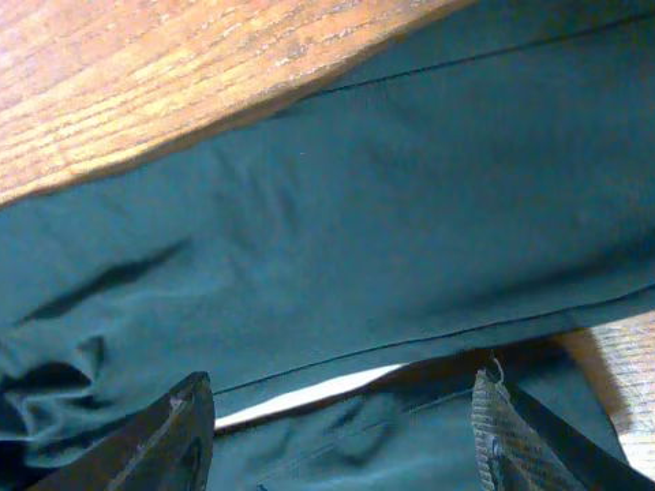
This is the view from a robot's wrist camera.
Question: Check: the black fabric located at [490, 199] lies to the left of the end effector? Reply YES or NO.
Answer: NO

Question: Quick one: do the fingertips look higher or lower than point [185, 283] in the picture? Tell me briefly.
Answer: In the picture, the fingertips appear lower than point [185, 283].

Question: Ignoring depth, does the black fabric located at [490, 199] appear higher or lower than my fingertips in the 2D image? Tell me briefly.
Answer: In the 2D image, the black fabric located at [490, 199] appears higher than the fingertips.

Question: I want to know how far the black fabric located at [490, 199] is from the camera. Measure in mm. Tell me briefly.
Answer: Close to 183 millimetres.

